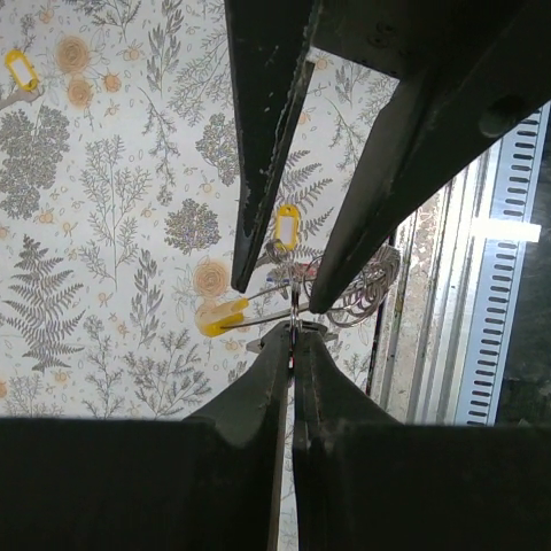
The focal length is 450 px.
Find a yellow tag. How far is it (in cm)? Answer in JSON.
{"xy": [18, 66], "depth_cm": 48.7}
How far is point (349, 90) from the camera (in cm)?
45.3
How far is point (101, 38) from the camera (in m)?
0.48
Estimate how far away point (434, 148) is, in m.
0.09
